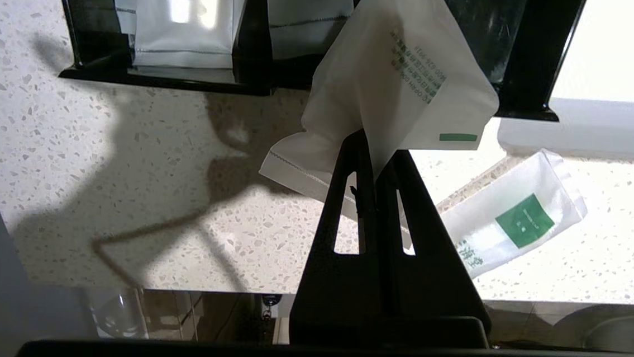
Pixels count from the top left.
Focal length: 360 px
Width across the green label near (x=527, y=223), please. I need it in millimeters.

27 mm.

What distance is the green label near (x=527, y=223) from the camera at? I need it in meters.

0.23 m.

